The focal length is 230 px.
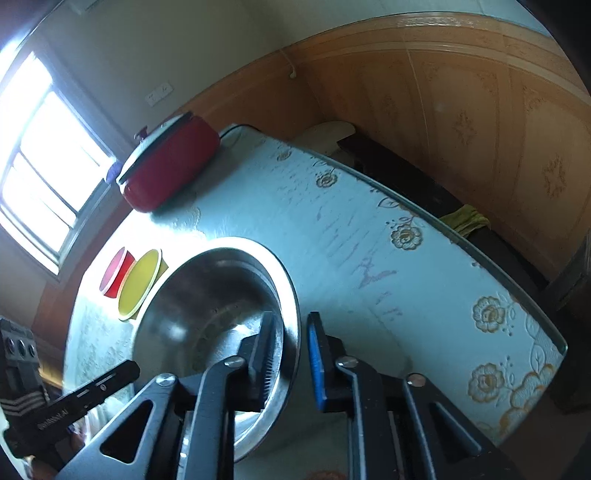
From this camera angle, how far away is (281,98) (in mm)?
1189

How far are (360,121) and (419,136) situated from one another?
1.289 feet

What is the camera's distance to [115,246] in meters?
0.62

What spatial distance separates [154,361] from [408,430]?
0.20 metres

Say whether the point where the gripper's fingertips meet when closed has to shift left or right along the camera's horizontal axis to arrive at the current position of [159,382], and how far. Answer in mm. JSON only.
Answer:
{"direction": "left", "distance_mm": 49}

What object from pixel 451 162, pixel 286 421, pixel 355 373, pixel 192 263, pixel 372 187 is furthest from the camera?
pixel 451 162

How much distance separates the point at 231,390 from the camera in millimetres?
69

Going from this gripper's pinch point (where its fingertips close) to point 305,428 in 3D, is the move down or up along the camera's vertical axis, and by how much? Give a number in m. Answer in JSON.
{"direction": "down", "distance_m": 0.079}

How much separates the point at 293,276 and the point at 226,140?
547 millimetres

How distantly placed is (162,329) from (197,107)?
134.8 cm

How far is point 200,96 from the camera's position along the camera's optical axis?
1003 mm

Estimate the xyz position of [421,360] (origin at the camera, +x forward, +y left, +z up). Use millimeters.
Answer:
(116, -83, -65)

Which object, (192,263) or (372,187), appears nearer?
(192,263)

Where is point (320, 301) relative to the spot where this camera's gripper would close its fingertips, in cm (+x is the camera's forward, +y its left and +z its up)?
(4.6, -2.2, 0.2)

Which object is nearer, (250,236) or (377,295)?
(377,295)

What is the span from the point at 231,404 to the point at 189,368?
14.8 centimetres

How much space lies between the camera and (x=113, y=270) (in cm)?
36.3

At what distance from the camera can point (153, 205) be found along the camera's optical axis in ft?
1.64

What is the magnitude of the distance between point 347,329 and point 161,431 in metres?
0.13

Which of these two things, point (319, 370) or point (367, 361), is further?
point (367, 361)

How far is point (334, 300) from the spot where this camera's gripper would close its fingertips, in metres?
0.05

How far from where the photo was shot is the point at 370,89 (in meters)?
0.80

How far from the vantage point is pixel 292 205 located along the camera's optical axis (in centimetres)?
25.9

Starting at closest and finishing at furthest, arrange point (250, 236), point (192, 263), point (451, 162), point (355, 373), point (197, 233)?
point (355, 373)
point (192, 263)
point (250, 236)
point (197, 233)
point (451, 162)

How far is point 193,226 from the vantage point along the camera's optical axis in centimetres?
35.3

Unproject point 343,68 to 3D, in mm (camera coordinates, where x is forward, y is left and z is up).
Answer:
(807, -259, 933)

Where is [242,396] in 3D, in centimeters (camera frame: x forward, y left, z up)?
(6.7, 1.7, -4.8)
